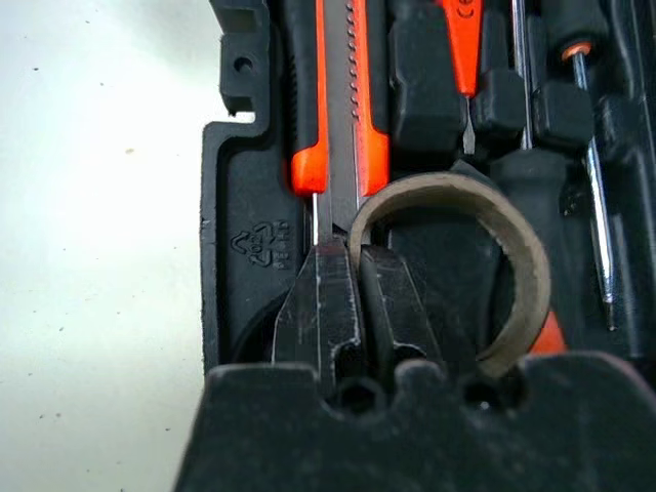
Depth difference? the point at <105, 337> vs. the point at <356, 305>. (Unit: centimeters)
4cm
distance camera the point at <59, 117>
(Unit: centimeters)
13cm
How much is the distance from the orange-and-black utility knife seen at <337, 104> to the point at <59, 117>? (Unit: centimeters)
9cm
Camera distance of the orange-and-black utility knife seen at <337, 104>? (Unit: centimeters)
12cm
Less than 7cm from the camera: is that where the point at <450, 298> is? (Y/N)
N
